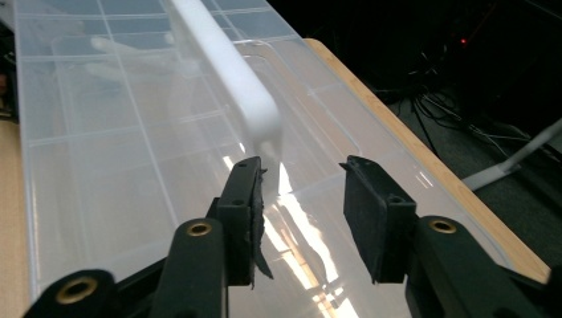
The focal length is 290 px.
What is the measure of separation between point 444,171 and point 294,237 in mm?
270

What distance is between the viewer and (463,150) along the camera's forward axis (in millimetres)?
1537

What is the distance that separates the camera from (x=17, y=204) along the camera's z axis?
10.93 inches

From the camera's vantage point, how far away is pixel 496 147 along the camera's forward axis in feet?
5.238

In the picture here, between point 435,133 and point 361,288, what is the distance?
60.24 inches

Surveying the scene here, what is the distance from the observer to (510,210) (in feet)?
4.348

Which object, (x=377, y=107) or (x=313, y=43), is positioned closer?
(x=377, y=107)

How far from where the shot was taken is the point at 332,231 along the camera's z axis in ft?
1.075

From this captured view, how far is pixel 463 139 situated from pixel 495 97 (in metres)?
0.260

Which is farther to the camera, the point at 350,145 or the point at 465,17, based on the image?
the point at 465,17

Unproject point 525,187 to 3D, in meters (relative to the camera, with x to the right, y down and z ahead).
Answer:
(1.240, 0.144, 1.446)

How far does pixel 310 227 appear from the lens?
325mm

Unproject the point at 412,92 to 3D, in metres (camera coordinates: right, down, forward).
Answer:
(0.782, -0.395, 1.694)

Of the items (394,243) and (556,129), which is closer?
(394,243)

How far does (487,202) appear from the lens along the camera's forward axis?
1329 millimetres

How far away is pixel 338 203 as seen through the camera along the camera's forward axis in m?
0.354

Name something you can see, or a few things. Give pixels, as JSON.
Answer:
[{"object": "handle", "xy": [228, 66]}]

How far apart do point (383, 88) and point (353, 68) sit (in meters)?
0.212
